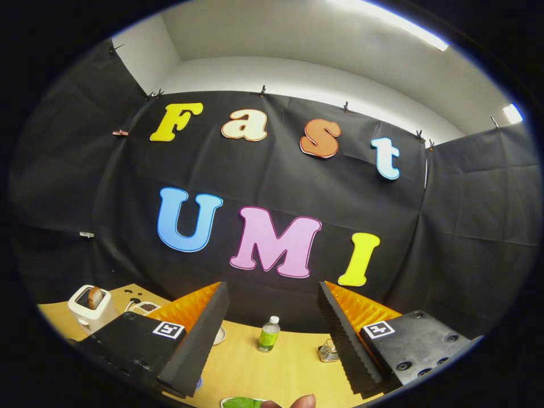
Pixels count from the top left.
How far away from the viewer does the spot at pixel (417, 220) sit? In centimeters, please.
77.8cm
Roughly how far is the spot at pixel (374, 147) from the spot at pixel (198, 132) in the actual scene? In centimeters, please.
96.4cm
please estimate depth for the spot at pixel (334, 77)
In centimeters, please.
112.6cm
How far into the scene is the spot at pixel (357, 145), counting from the camera? In centimeters, please.
86.7cm
The spot at pixel (394, 207) is less than 34cm from camera, true? Yes or no?
no
Between the spot at pixel (198, 132) and the spot at pixel (302, 78), how much farther out is the latter? In centimeters, please.
21.6cm
Roughly how far is the spot at pixel (357, 145) from the spot at pixel (417, 220) in the actual scene? In centimeters, please.
57.2cm
